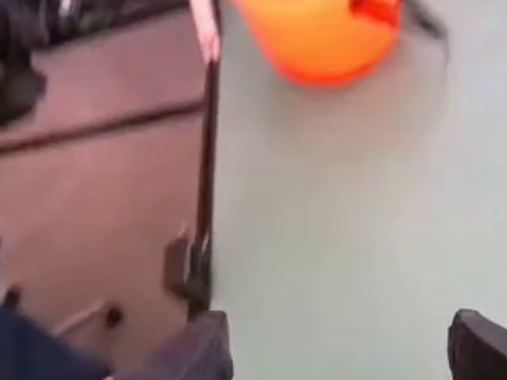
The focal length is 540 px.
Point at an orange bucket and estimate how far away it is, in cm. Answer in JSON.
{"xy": [317, 0], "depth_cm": 47.7}
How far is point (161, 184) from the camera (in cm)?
177.8
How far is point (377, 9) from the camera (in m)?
0.508
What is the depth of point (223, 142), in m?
0.610
